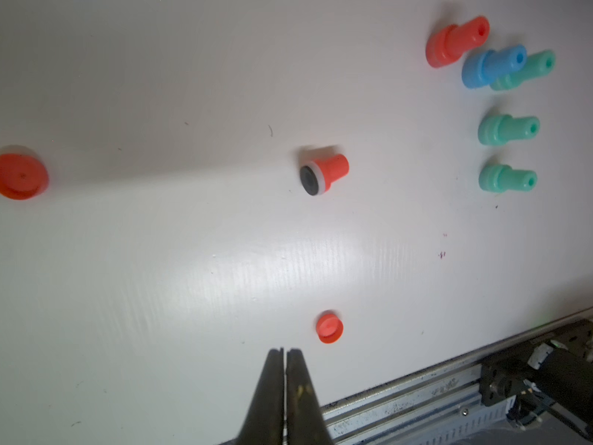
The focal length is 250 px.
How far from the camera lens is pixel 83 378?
7.44 inches

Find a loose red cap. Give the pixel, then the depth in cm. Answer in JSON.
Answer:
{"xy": [330, 328], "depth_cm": 24.7}

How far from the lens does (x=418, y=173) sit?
0.783 ft

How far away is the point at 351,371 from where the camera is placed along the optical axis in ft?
0.889

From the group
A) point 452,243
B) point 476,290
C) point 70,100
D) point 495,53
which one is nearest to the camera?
point 70,100

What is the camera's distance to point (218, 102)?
0.573 ft

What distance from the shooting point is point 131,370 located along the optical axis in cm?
19.9

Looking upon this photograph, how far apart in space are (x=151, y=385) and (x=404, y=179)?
281 mm

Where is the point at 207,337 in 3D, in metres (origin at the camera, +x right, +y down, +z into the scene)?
(-0.078, 0.093, 0.212)

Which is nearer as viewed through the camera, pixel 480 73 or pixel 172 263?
pixel 172 263

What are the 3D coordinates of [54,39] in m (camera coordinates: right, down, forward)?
(-0.144, -0.102, 0.141)

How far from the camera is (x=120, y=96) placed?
0.157 metres

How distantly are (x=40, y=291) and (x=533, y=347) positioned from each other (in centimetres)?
53.3

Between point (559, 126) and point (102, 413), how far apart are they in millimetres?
513

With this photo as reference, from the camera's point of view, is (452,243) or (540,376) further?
(540,376)

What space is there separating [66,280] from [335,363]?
0.245 m

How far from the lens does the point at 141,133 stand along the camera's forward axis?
0.540 ft

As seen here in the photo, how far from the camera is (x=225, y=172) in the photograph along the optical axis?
0.186 m
